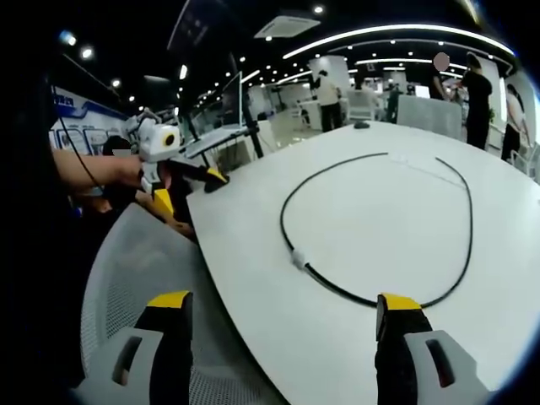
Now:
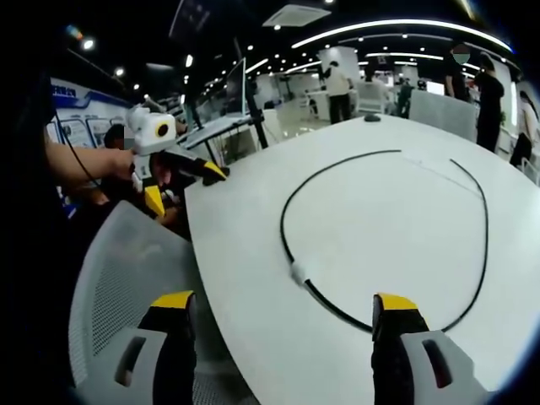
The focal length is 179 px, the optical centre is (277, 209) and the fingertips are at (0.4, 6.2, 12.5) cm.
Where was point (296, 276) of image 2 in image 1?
[297, 261]
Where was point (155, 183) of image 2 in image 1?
[164, 187]
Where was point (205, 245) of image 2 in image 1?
[212, 248]
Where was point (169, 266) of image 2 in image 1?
[179, 266]
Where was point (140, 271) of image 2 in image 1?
[152, 271]
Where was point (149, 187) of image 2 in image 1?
[159, 190]
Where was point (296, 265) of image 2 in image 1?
[296, 251]
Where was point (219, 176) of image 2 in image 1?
[222, 181]
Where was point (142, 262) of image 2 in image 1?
[153, 263]
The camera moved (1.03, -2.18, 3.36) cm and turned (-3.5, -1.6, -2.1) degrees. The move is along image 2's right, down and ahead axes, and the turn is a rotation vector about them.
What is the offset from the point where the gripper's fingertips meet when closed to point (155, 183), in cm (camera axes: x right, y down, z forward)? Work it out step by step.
In image 1: (164, 187)
Lens distortion: too large to triangulate
Estimated depth ≈ 21.2 cm
Right of the camera ≈ -17.6 cm
Down from the camera ≈ -3.8 cm
Offset = (right, down, depth) − fingertips = (-17.6, -3.8, 21.2) − (0.4, 6.2, 12.5) = (-18.0, -10.0, 8.7) cm
Would the fingertips close on that exact spot? no
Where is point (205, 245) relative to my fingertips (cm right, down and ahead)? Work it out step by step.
In image 1: (212, 248)
Lens distortion: small
With the camera's turn undone = (212, 248) rotated by (3.5, 1.6, 2.1) degrees = (217, 234)
Disparity in x = 217 − 205 = 12 px
Pixels from centre = 217 − 277 = -60 px
Depth = (focal length × move right − pixels from centre × move ahead) ÷ disparity = (179 × 1.03 − (-60) × 3.36) ÷ 12 = (184.37 − (-201.6)) ÷ 12 = 385.97 ÷ 12 = 32.2 cm
Right of the camera ≈ -14.0 cm
Down from the camera ≈ 7.0 cm
Offset = (right, down, depth) − fingertips = (-14.0, 7.0, 32.2) − (0.4, 6.2, 12.5) = (-14.4, 0.8, 19.7) cm
Would the fingertips close on that exact spot? no
